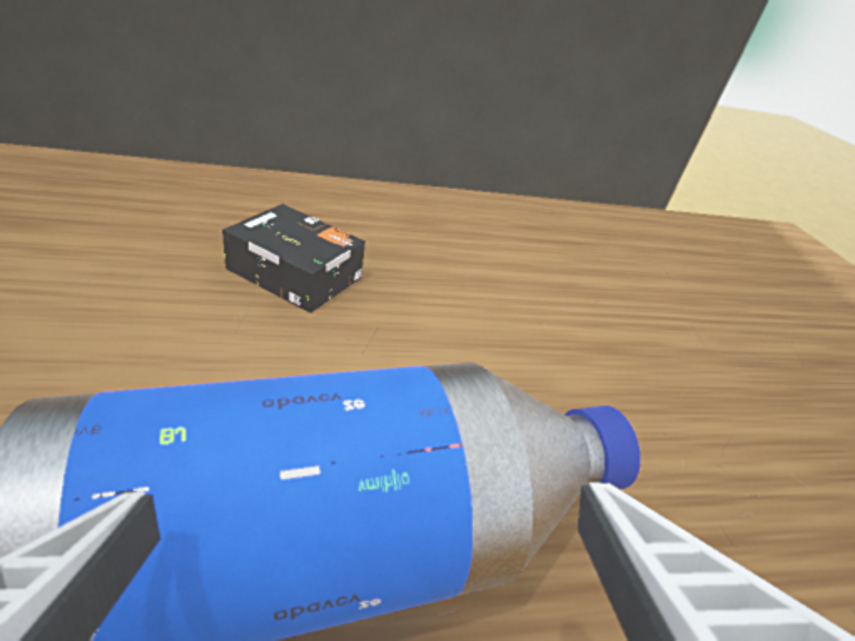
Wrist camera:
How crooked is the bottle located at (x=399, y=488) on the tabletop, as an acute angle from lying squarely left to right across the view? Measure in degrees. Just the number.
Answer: 17
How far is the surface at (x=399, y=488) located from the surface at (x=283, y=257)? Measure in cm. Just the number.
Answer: 16.9
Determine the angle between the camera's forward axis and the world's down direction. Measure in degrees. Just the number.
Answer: 53
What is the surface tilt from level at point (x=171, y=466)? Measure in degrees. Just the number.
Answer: 17
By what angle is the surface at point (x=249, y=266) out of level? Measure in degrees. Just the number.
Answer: 90
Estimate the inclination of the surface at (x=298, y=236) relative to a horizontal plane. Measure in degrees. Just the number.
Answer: 0
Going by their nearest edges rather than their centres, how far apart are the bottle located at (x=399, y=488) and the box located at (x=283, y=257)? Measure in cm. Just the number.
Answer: 9.5
